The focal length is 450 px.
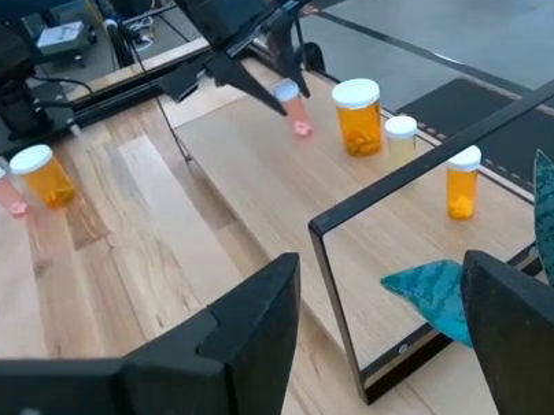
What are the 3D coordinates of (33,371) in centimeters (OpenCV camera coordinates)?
(-1.9, 1.3, 3.9)

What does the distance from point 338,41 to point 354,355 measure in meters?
2.91

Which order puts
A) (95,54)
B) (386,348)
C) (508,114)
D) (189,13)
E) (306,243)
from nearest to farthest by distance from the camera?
(508,114), (386,348), (306,243), (189,13), (95,54)

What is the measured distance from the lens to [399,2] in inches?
125.32

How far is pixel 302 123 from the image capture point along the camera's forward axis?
1.607 ft

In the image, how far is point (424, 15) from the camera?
2.90m

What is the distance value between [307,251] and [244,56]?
52.2cm

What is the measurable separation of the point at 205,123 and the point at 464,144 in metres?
0.40

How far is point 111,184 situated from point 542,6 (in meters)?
3.06

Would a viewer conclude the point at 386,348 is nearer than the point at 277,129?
Yes

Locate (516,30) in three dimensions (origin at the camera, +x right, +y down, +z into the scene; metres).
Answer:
(1.430, -1.062, 2.454)

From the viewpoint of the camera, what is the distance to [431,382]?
0.31 meters

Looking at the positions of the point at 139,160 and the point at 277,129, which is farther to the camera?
the point at 139,160

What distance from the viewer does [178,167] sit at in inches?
23.37

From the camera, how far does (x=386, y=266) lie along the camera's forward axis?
0.34 m

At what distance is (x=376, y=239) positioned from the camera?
0.36 m

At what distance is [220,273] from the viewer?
1.440 ft

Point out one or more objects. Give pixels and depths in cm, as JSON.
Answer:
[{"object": "pale bottle", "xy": [401, 136], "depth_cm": 36.7}, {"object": "small pink bottle", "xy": [298, 117], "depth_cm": 48.2}]
